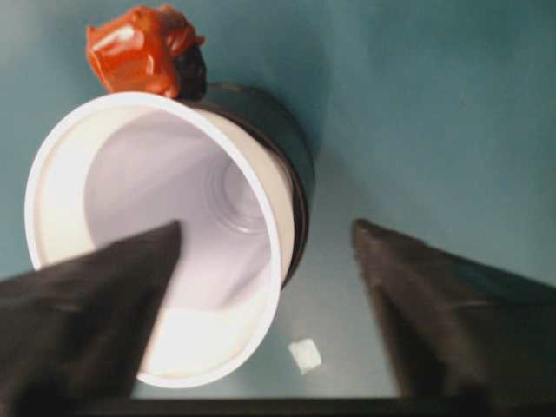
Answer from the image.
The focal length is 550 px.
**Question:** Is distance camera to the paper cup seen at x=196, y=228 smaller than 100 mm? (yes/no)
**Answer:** no

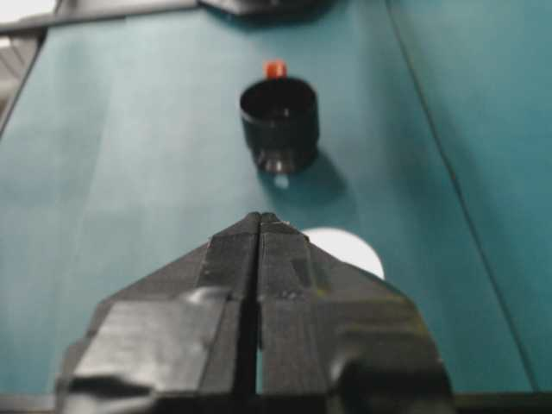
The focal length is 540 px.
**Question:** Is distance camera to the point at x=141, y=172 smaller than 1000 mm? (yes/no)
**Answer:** yes

